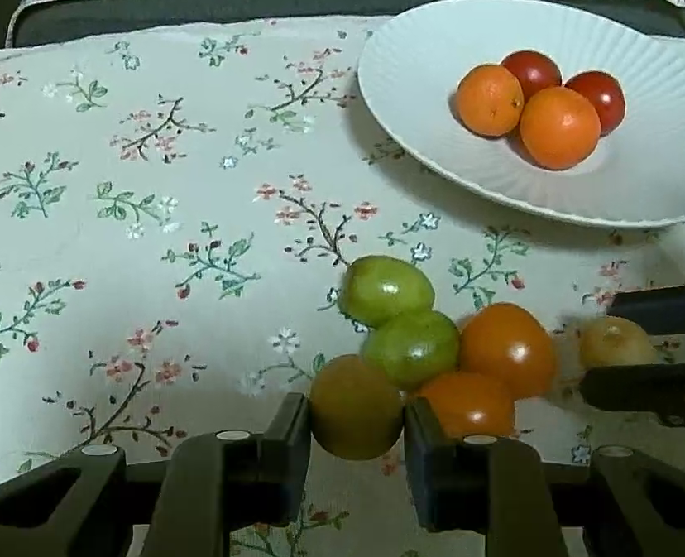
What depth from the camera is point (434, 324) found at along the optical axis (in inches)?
8.64

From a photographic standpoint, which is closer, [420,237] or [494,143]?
[420,237]

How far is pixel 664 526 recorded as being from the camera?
0.07 m

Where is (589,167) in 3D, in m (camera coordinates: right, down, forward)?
(0.132, -0.059, 0.310)

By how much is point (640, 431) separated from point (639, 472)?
0.468 ft

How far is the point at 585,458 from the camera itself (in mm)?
206

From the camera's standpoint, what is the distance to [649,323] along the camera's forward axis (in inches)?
7.64

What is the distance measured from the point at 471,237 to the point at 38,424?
197 mm

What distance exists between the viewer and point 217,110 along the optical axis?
13.12 inches

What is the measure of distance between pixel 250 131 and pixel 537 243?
0.519 feet

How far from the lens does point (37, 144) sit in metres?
0.30

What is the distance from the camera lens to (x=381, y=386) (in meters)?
0.15

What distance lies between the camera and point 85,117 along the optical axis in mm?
316

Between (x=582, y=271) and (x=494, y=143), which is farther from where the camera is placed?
(x=494, y=143)

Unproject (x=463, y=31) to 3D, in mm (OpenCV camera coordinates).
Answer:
(74, -151, 353)

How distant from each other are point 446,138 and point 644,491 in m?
0.23

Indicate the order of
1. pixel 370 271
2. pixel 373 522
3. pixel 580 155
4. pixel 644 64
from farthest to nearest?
pixel 644 64 → pixel 580 155 → pixel 370 271 → pixel 373 522

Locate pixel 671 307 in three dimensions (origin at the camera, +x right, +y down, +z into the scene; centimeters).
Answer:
(10.9, 1.0, 18.4)

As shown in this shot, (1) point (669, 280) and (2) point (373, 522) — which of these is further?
(1) point (669, 280)

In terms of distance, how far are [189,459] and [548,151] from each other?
0.829 feet

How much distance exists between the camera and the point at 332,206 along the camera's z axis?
0.29 meters

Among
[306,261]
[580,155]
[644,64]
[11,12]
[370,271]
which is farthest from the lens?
[11,12]

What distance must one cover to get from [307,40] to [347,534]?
298mm
